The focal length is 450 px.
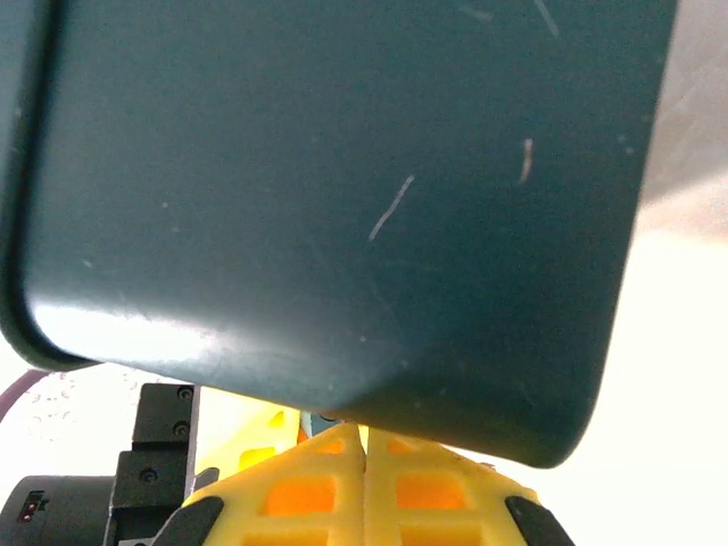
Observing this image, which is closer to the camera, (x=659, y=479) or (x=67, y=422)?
(x=659, y=479)

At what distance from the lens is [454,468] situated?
7.2 cm

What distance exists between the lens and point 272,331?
6.0cm

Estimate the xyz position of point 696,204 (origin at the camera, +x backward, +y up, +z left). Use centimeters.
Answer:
(-11.2, 1.9, -8.4)

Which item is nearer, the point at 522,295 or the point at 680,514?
the point at 522,295

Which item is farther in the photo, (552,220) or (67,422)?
(67,422)

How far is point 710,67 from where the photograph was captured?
10.5 cm

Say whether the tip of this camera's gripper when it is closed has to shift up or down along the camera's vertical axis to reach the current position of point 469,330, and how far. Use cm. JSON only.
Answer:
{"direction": "up", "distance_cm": 2.9}

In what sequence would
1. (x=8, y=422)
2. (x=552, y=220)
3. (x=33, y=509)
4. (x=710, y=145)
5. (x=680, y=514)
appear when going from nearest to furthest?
(x=552, y=220) → (x=710, y=145) → (x=680, y=514) → (x=33, y=509) → (x=8, y=422)

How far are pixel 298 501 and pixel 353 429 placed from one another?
0.02 metres

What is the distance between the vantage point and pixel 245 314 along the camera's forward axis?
61 mm

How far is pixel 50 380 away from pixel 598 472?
29.25 inches

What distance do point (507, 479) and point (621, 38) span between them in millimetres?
61

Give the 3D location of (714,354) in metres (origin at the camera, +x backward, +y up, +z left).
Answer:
(-0.112, -0.019, -0.089)

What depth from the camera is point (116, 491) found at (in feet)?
0.49

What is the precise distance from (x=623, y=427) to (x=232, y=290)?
144 mm

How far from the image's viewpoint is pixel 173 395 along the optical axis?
0.17 meters

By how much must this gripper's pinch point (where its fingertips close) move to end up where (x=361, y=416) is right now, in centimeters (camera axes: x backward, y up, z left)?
(2.9, 1.5, 0.1)

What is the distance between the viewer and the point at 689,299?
11.7cm

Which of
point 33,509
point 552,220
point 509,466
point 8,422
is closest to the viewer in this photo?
point 552,220

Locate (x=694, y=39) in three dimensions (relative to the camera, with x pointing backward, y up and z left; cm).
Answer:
(-10.9, 5.9, -8.1)

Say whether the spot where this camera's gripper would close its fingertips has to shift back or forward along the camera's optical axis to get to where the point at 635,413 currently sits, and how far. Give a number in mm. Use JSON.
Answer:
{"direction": "forward", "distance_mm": 48}

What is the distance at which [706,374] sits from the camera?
4.52 inches

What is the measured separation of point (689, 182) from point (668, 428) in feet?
0.23

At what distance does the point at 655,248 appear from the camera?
0.13 metres

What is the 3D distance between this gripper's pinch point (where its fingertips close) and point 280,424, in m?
0.03

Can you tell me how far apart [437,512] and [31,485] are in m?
0.22
